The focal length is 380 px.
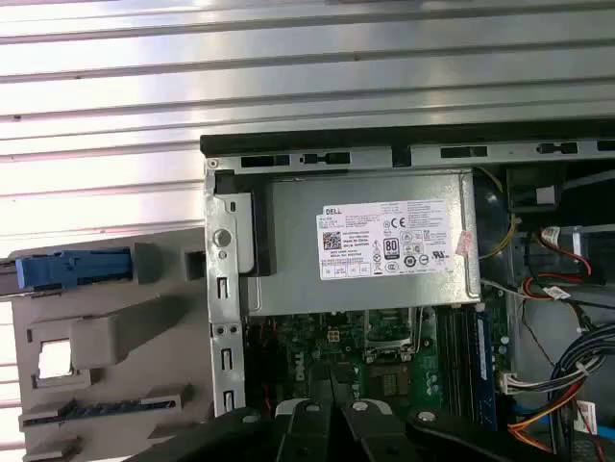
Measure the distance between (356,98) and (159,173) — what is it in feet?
0.697

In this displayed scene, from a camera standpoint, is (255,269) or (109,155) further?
(109,155)

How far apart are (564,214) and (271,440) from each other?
297mm

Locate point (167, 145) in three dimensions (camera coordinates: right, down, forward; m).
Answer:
(-0.138, -0.090, 0.381)

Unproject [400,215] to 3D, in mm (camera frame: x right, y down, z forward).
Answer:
(55, -12, 221)

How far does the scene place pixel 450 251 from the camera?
22.1cm

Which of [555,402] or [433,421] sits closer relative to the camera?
[433,421]

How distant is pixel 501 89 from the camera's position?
391 millimetres

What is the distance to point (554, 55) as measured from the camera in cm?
39.5

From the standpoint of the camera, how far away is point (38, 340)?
1.162ft

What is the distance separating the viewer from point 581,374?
0.306 meters

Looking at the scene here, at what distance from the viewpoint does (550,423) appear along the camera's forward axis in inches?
12.48

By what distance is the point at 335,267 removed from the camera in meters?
0.220

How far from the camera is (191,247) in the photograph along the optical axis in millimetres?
335

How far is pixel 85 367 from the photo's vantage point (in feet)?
0.749

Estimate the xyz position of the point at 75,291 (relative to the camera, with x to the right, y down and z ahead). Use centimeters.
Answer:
(-22.1, 5.4, 36.3)

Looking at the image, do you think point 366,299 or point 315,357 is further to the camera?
point 315,357

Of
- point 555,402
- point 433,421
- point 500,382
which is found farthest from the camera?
point 500,382

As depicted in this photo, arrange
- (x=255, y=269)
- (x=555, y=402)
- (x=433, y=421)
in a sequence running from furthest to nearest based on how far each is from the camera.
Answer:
(x=555, y=402) > (x=255, y=269) > (x=433, y=421)

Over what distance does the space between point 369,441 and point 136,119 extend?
1.250ft

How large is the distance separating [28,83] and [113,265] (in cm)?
23.1

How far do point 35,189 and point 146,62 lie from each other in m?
0.169

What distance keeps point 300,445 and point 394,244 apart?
148 millimetres
